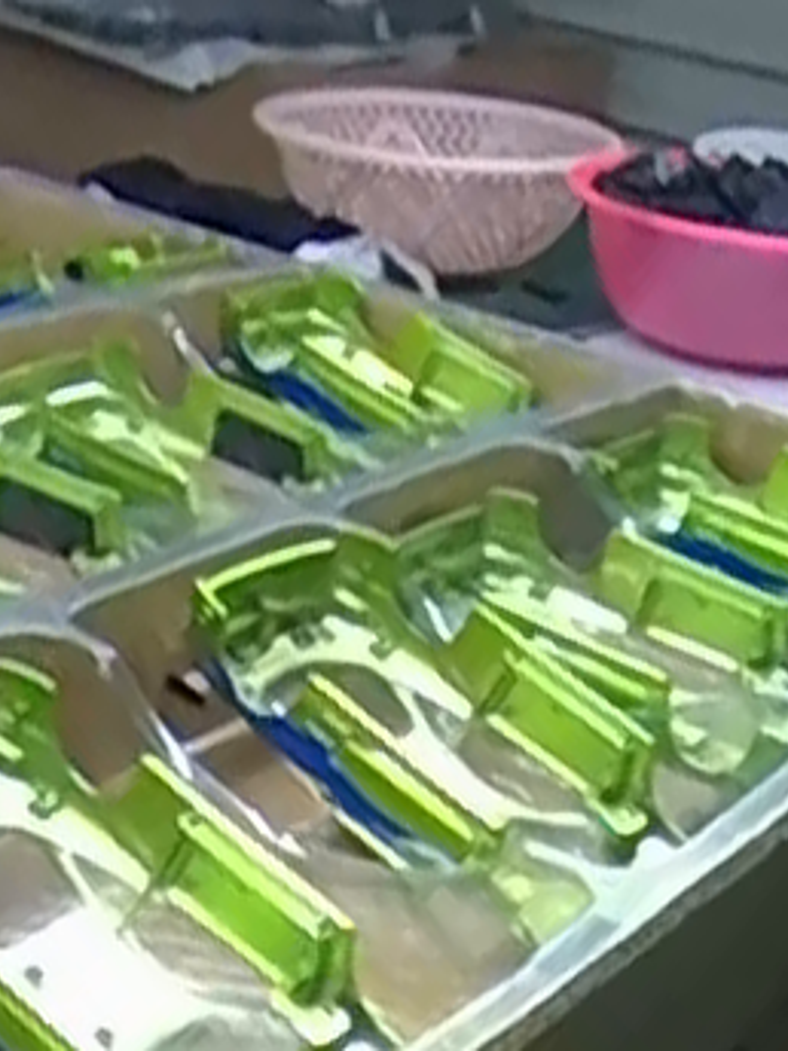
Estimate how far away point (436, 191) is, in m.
1.067
